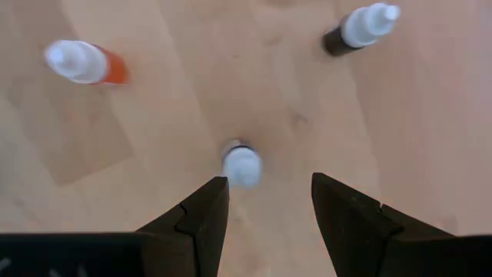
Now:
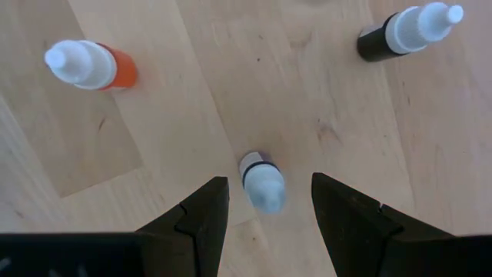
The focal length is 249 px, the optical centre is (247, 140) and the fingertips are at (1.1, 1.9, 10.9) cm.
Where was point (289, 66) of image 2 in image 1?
[263, 62]
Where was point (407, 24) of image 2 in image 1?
[358, 22]
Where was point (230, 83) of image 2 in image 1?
[210, 78]
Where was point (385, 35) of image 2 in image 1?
[341, 32]
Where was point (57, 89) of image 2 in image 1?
[53, 85]
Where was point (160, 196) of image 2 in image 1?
[151, 184]
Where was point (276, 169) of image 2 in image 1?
[253, 152]
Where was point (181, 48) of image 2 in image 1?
[164, 46]
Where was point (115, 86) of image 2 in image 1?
[107, 82]
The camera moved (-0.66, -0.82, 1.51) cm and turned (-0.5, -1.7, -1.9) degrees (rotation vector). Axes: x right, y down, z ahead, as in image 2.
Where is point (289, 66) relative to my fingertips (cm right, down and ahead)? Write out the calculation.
Match in image 1: (263, 62)
Lens distortion: small
With the camera's turn undone = (263, 62) rotated by (0.5, 1.7, 1.9) degrees = (273, 60)
Parallax in x = 273 - 289 = -16 px
Pixels from centre = 273 - 247 = 26 px
Depth = (focal length * move right - pixels from centre * move ahead) / parallax = (249 * (-0.66) - 26 * 1.51) / (-16) = (-164.34 - 39.26) / (-16) = -203.6 / (-16) = 12.7 cm
Right of the camera = (x - centre x) * depth / focal length = (289 - 247) * 12.7 / 249 = 2.1 cm
Down from the camera = (y - centre y) * depth / focal length = (66 - 140) * 12.7 / 249 = -3.8 cm
Offset = (right, down, depth) - fingertips = (2.1, -3.8, 12.7) - (1.1, 1.9, 10.9) = (1.0, -5.7, 1.8) cm
Between the fingers? no
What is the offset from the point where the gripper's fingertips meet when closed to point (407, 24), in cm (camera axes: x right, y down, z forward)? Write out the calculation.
Match in image 1: (358, 22)
Lens distortion: small
With the camera's turn undone = (358, 22) rotated by (0.5, 1.7, 1.9) degrees = (371, 22)
Parallax in x = 371 - 407 = -36 px
Pixels from centre = 371 - 247 = 124 px
Depth = (focal length * move right - pixels from centre * move ahead) / parallax = (249 * (-0.66) - 124 * 1.51) / (-36) = (-164.34 - 187.24) / (-36) = -351.58 / (-36) = 9.8 cm
Right of the camera = (x - centre x) * depth / focal length = (407 - 247) * 9.8 / 249 = 6.3 cm
Down from the camera = (y - centre y) * depth / focal length = (24 - 140) * 9.8 / 249 = -4.6 cm
Offset = (right, down, depth) - fingertips = (6.3, -4.6, 9.8) - (1.1, 1.9, 10.9) = (5.2, -6.5, -1.1) cm
Between the fingers? no
